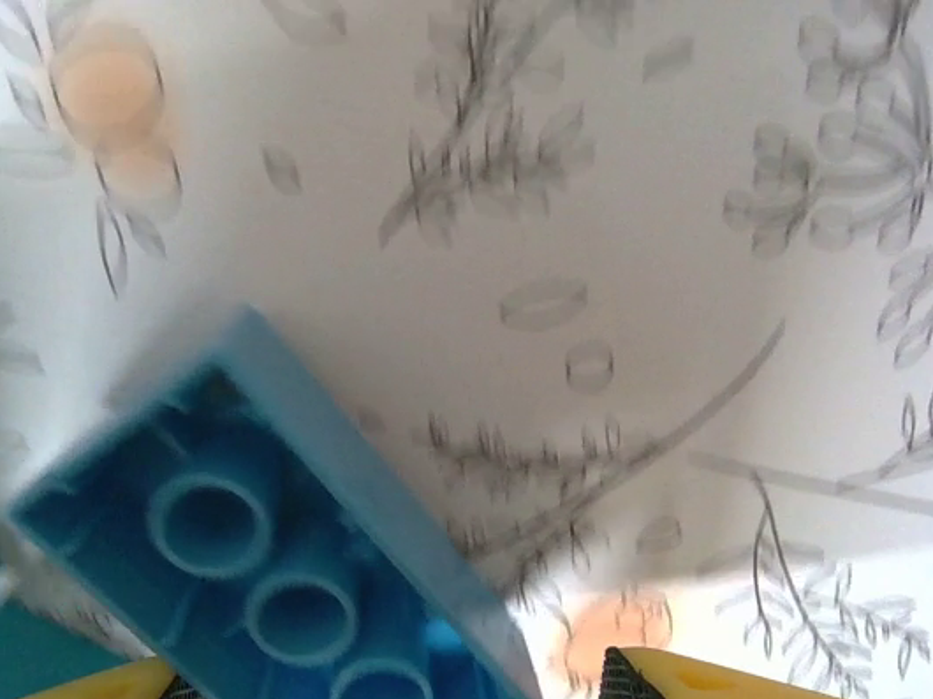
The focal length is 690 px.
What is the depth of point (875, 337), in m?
0.093
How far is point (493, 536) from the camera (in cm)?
10.4
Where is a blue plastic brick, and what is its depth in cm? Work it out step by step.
Position in the image: (233, 518)
Endpoints: (195, 683), (414, 498)
Span in the image = √((414 - 195)² + (683 - 498)²) = 287 px
Physical span ≈ 3.6 cm
Distance from the camera = focal length · physical span / span in the image = 690 · 3.6 / 287 = 8.7 cm
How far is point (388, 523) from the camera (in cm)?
8.0
